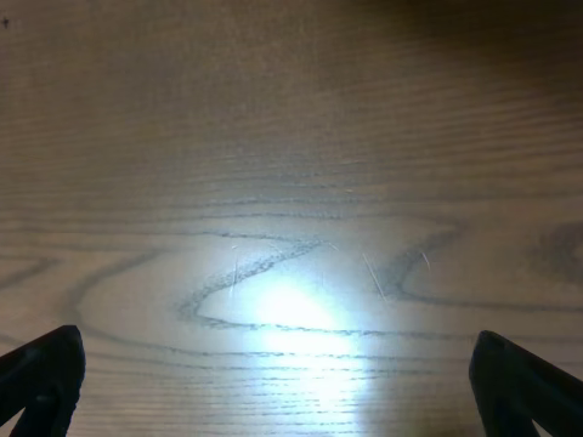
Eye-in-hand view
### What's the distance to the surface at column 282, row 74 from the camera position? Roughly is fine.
From the lens, the surface at column 282, row 74 is about 23 cm away.

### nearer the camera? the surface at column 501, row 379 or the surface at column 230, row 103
Of the two, the surface at column 501, row 379 and the surface at column 230, row 103, the one nearest the camera is the surface at column 501, row 379.

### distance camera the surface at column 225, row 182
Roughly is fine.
The photo places the surface at column 225, row 182 at a depth of 25 cm.

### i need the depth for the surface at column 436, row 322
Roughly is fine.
Seen from the camera, the surface at column 436, row 322 lies at a depth of 25 cm.

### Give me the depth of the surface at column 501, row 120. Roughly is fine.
The surface at column 501, row 120 is at a depth of 22 cm.

